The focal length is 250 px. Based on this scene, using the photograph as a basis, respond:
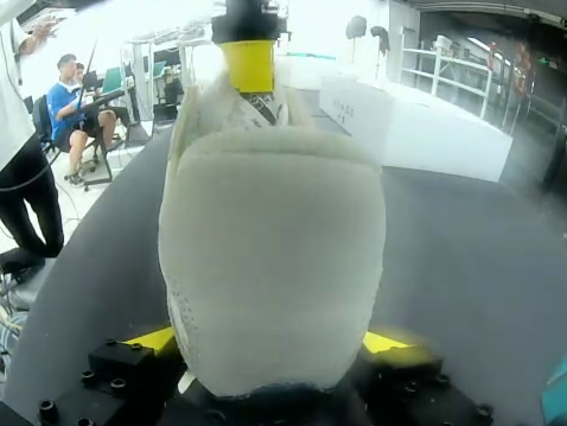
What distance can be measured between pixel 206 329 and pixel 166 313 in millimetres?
91

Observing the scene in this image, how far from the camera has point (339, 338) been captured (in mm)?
68

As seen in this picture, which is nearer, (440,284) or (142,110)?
(440,284)

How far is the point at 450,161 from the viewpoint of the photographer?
329 millimetres

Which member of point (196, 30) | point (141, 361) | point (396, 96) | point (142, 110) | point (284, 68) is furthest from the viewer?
point (142, 110)

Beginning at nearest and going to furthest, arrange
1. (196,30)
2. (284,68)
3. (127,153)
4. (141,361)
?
(141,361) → (284,68) → (196,30) → (127,153)

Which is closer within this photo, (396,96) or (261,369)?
(261,369)

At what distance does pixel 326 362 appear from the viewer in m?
0.070

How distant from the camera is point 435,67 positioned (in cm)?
294.2

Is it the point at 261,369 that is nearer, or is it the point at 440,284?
the point at 261,369

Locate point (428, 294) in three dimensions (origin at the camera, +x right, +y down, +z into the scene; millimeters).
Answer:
(107, 56, 153)

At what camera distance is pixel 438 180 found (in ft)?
1.024

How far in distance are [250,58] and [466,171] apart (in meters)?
0.417

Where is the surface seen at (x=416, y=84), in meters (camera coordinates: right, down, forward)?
(2.526, -2.478, 3.812)

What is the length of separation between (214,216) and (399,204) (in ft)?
0.778

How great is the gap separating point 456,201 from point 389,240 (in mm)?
157

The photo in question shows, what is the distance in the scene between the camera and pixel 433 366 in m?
0.060

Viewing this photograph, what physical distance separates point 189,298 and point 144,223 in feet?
0.577

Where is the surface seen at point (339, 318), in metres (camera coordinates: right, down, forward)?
(0.016, 0.030, 0.066)

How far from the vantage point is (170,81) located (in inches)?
131.05

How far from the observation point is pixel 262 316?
62 mm

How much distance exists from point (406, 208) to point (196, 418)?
0.840 feet

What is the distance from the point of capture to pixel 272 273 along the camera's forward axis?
0.194ft
